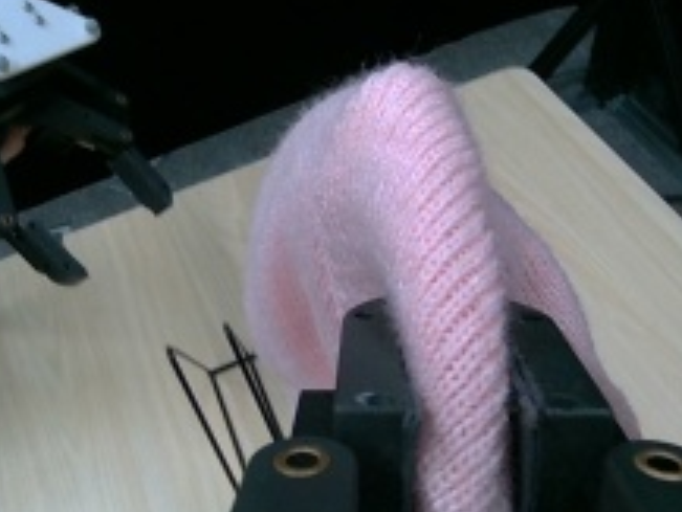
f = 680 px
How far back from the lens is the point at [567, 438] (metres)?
The point at [567, 438] sits 0.075 m from the camera.
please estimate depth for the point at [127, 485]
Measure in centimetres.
The z-distance from the camera to the point at [127, 485] is 48.9 cm.
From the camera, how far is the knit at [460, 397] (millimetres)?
The depth of the knit at [460, 397] is 82 mm.
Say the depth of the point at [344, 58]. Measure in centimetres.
Along the camera's viewing axis, the point at [344, 58] is 147.9 cm out.
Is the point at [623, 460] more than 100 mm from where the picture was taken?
No
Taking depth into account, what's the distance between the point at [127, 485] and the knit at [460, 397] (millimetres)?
Measured in 3D, the distance from the point at [127, 485] to the knit at [460, 397] is 465 mm.
